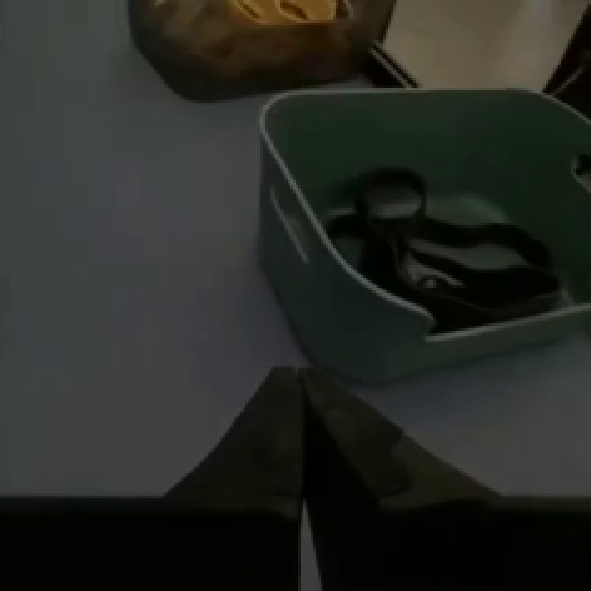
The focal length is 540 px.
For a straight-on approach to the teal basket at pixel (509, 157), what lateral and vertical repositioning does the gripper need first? Needs 155 millimeters right and 21 millimeters up to point at the teal basket at pixel (509, 157).
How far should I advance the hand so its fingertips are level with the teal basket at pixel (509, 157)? 255 millimeters forward.
